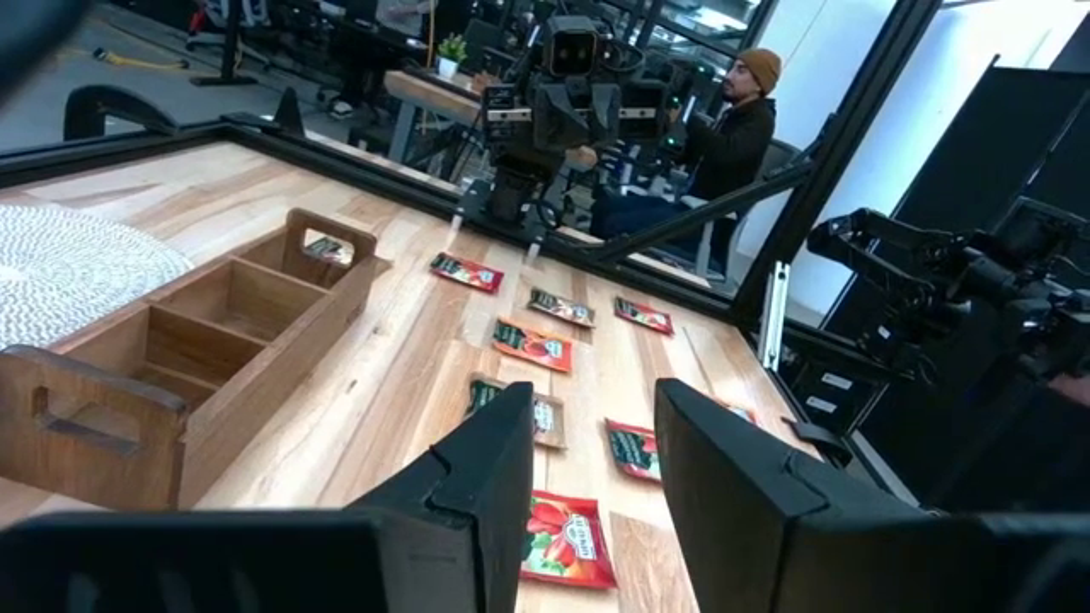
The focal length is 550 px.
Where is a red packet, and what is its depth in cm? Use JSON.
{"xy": [482, 278], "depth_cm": 60.0}
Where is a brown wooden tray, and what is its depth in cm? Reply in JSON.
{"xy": [138, 406], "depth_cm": 21.2}
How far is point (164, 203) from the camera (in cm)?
49.2
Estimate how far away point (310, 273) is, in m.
0.439
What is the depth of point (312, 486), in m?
0.285
